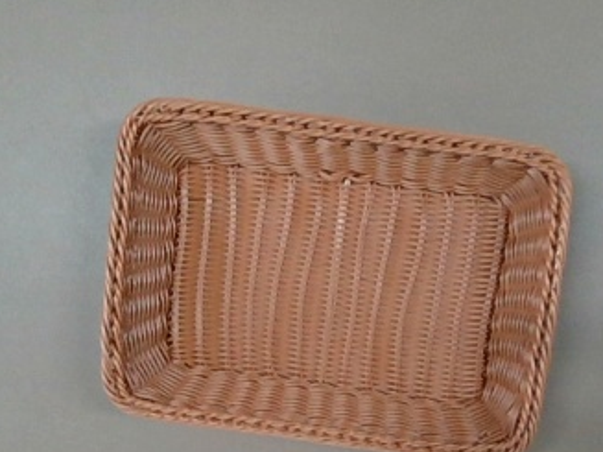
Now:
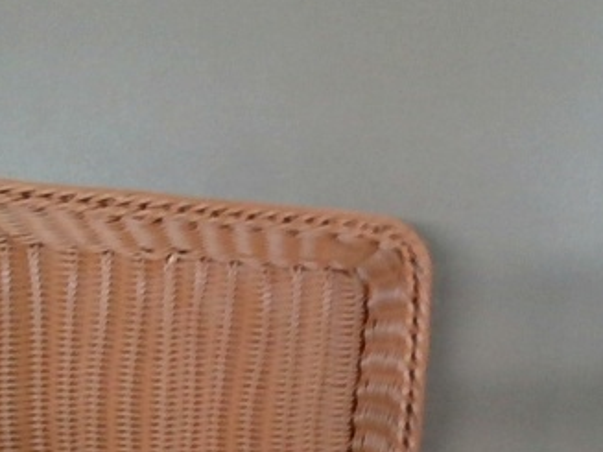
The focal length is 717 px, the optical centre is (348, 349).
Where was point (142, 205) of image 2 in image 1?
[337, 129]
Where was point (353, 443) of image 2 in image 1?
[489, 345]
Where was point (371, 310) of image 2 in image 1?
[512, 231]
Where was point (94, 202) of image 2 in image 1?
[299, 124]
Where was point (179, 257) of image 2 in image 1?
[353, 179]
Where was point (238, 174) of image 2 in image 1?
[405, 112]
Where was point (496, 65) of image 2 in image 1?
out of view
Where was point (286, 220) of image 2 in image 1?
[453, 145]
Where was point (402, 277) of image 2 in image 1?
[547, 197]
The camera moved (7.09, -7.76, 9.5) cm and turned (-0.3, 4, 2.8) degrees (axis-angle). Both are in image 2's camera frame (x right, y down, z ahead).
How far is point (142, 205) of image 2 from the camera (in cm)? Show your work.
Match in image 1: (337, 129)
Lens distortion: small
Corrected for the turn = (337, 129) rotated by (0.3, -4, -2.8) degrees = (276, 126)
Shift in x = 276 - 142 = 134 px
Pixels from centre = 276 - 348 = -72 px
Depth = (focal length · move right - pixels from centre · move ahead) / shift = (717 · 7.09 - (-72) · 9.5) / 134 = (5083.53 - (-684)) / 134 = 5767.53 / 134 = 43.0 cm
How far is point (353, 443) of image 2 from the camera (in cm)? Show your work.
Match in image 1: (489, 345)
Lens distortion: small
Corrected for the turn = (489, 345) rotated by (0.3, -4, -2.8) degrees = (437, 336)
Shift in y = 336 - 443 = -107 px
Pixels from centre = 336 - 349 = -13 px
Depth = (focal length · move down - pixels from centre · move ahead) / shift = (717 · (-7.76) - (-13) · 9.5) / (-107) = (-5563.92 - (-123.5)) / (-107) = -5440.42 / (-107) = 50.8 cm
